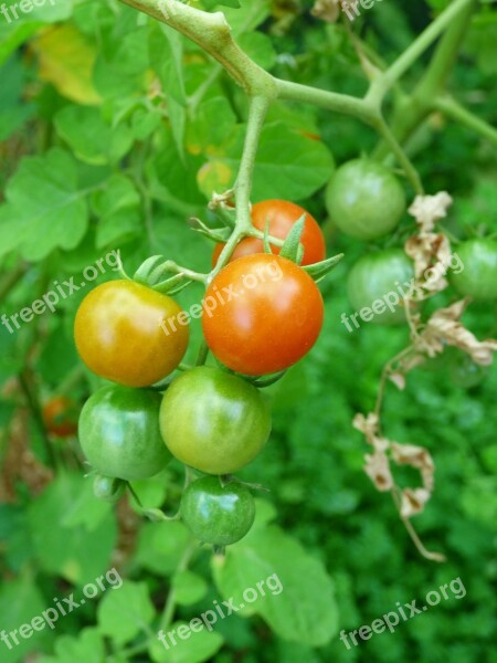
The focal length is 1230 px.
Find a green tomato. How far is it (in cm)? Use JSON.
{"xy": [213, 420], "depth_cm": 27.6}
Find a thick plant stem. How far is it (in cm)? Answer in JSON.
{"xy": [245, 180], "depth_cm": 29.2}
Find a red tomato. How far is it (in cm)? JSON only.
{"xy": [262, 314], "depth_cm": 27.4}
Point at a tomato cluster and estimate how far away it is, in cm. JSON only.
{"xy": [200, 396], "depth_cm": 27.8}
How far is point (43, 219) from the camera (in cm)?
40.7
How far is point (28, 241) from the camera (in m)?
0.399
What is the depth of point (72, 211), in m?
0.409
